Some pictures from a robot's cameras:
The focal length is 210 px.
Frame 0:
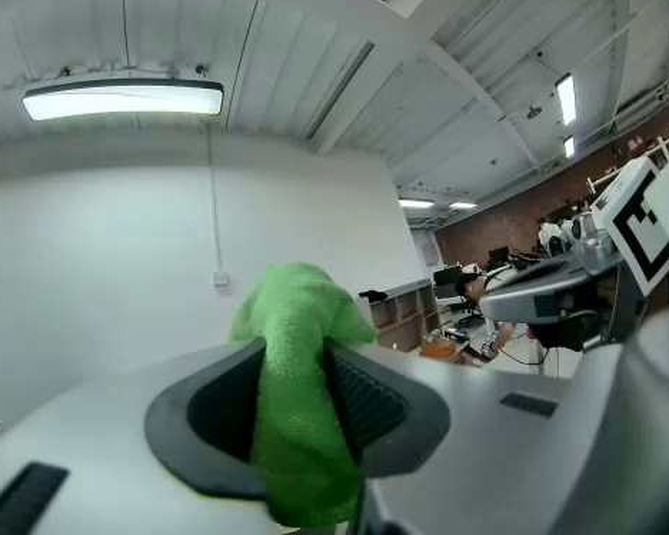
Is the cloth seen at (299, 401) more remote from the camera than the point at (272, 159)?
no
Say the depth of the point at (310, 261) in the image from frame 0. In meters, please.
1.6 metres
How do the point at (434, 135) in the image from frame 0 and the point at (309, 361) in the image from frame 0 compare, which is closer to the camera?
the point at (309, 361) in the image from frame 0
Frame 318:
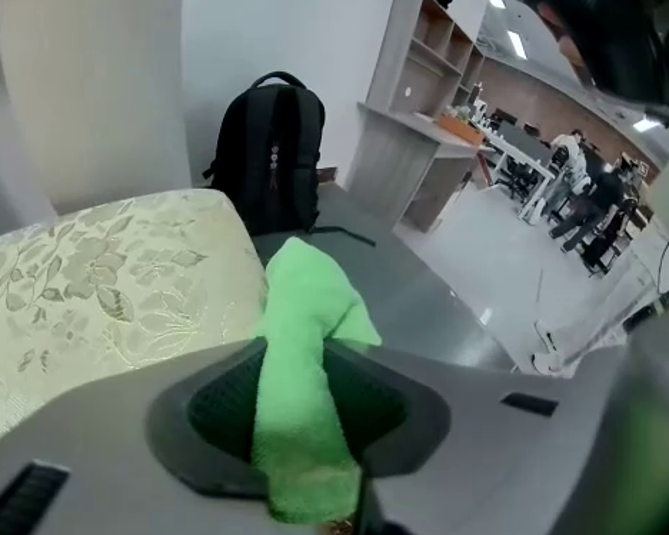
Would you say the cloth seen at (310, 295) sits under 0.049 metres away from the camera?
no
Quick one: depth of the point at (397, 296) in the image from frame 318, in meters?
0.7 metres
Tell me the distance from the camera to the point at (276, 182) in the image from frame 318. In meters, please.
0.7 metres
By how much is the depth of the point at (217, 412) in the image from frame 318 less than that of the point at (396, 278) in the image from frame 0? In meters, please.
1.9 metres
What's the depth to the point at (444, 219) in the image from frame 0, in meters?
6.0 metres
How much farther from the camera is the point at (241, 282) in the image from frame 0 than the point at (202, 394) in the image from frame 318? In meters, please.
1.2 metres
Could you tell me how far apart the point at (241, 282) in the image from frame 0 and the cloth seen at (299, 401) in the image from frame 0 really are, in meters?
1.3 metres
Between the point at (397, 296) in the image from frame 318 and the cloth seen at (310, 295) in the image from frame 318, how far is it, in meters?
0.7 metres
